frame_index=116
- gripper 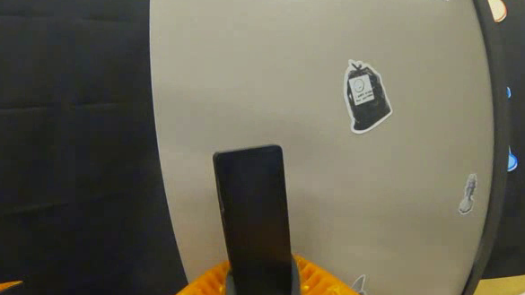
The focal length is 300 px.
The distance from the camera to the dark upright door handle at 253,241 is 12.2 cm.
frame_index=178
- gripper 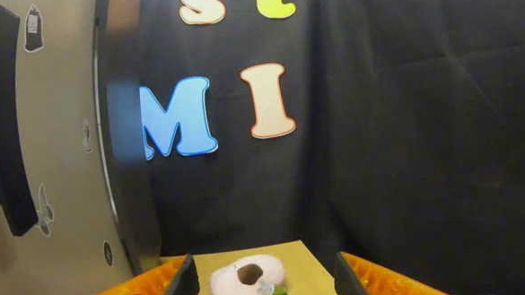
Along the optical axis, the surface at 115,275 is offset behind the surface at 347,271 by 22.3 cm.
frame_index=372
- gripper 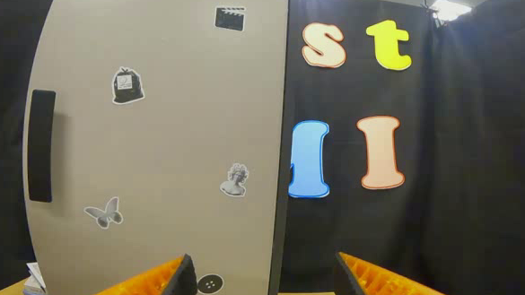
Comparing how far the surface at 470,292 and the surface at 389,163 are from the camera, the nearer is the surface at 470,292.
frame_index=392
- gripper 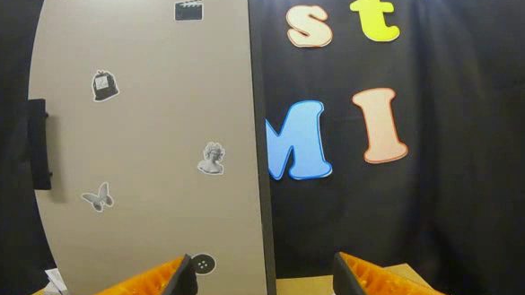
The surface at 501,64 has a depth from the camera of 65.0 cm.
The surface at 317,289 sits 72.0 cm from the camera.
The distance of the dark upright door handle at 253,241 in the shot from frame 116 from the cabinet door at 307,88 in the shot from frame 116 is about 10.3 cm.
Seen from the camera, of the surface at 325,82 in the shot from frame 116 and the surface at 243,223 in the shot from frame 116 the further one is the surface at 325,82 in the shot from frame 116.
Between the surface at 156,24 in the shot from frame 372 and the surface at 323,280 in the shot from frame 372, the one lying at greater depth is the surface at 323,280 in the shot from frame 372.
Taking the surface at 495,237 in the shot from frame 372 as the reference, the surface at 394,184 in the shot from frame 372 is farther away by 34.3 cm.
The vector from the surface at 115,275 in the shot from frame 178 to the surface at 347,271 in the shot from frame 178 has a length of 37.4 cm.
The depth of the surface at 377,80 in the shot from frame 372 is 105.1 cm.
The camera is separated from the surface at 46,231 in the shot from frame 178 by 20.6 cm.
